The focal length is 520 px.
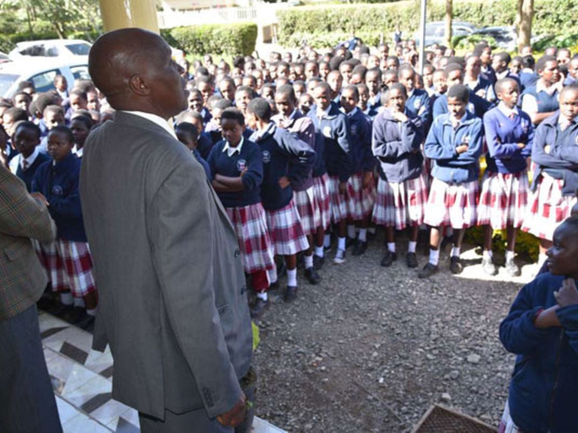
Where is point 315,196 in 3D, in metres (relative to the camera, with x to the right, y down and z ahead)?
(0.26, -0.19, 5.11)

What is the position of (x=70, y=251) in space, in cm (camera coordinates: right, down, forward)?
(-177, 28, 426)

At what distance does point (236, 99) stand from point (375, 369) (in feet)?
10.4

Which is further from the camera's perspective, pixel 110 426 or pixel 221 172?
pixel 221 172

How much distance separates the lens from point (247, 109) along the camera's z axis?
458cm

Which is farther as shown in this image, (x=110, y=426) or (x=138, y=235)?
(x=110, y=426)

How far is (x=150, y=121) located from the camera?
1724mm

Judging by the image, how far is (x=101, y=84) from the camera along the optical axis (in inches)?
67.8

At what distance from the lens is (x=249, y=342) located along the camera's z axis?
6.52 feet

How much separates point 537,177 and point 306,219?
82.2 inches

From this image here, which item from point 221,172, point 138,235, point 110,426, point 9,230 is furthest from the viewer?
point 221,172

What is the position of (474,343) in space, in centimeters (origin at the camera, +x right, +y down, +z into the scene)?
(138, 95, 389)

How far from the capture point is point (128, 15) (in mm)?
2569

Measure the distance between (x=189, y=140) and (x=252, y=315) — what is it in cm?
158

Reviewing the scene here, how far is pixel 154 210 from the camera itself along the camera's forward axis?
63.8 inches

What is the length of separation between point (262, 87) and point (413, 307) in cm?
326

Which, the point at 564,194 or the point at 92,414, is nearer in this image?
the point at 92,414

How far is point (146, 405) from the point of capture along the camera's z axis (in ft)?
5.95

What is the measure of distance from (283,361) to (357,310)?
914 millimetres

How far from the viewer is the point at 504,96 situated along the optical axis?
459 centimetres

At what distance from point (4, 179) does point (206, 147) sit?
2973mm

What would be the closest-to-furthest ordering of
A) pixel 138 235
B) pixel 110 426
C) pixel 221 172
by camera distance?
pixel 138 235
pixel 110 426
pixel 221 172

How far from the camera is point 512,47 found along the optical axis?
1852 cm
